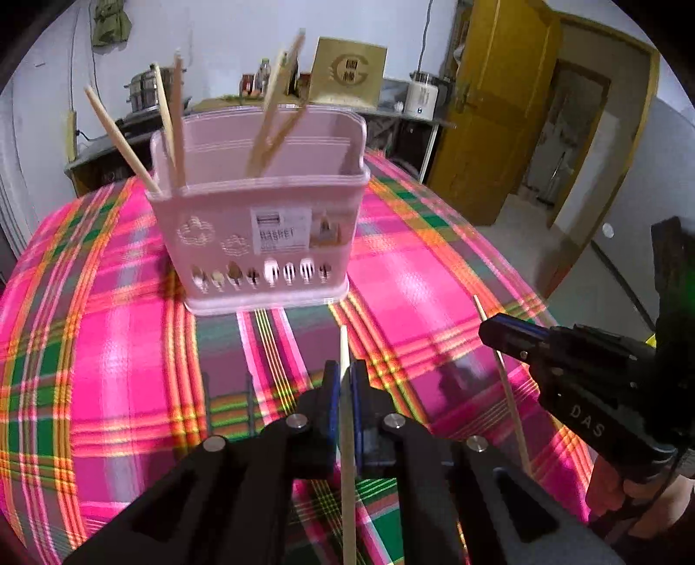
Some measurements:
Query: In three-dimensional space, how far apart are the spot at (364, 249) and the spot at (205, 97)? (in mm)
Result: 1406 millimetres
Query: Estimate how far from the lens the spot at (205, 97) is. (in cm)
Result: 95.1 centimetres
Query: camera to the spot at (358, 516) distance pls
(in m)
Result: 0.121 metres
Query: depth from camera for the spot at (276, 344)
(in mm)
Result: 192 millimetres
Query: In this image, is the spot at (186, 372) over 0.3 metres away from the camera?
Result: No
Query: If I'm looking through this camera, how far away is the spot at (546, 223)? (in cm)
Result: 232.3 centimetres
